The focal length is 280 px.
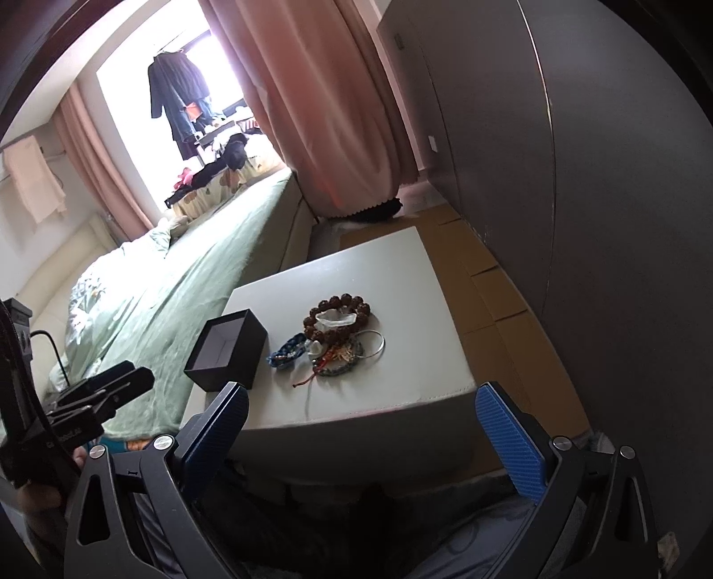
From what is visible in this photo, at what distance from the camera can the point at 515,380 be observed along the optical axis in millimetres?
651

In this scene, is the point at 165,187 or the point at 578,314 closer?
the point at 578,314

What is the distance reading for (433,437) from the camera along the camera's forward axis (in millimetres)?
323

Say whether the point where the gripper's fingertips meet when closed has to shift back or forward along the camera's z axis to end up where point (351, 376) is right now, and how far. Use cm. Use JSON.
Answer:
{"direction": "forward", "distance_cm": 19.7}

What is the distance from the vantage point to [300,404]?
31.9cm

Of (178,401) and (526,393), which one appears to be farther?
(526,393)

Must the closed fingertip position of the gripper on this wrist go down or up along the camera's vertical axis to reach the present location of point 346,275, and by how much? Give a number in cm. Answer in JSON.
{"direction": "up", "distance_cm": 9.1}

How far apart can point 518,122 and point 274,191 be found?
114.0 cm

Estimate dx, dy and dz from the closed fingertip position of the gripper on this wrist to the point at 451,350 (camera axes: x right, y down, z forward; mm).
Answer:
(101, 13, 167)

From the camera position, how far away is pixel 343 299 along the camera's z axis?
1.321 feet

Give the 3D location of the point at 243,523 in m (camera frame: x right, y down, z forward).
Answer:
(-0.193, 0.356, 0.315)

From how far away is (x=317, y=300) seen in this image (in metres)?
0.463

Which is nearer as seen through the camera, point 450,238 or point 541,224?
point 541,224

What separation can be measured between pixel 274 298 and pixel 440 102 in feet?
3.414

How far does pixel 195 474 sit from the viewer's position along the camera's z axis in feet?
0.197

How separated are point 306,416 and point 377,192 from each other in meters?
1.357

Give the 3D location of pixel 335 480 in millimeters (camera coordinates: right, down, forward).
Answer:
(-53, 366, 495)

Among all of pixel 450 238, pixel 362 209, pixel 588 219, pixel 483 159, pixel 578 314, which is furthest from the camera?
pixel 362 209

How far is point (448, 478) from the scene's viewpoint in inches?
20.98

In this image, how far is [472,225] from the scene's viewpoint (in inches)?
46.44

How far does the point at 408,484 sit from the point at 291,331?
45.7cm

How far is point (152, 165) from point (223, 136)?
76.8 centimetres

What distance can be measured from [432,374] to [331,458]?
221 millimetres

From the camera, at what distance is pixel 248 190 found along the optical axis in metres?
1.561

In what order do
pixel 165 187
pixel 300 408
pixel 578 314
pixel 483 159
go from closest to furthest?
pixel 300 408
pixel 578 314
pixel 483 159
pixel 165 187

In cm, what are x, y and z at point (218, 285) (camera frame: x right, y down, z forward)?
(-39.0, -5.8, 67.8)

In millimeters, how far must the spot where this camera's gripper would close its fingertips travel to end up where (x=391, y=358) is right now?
199
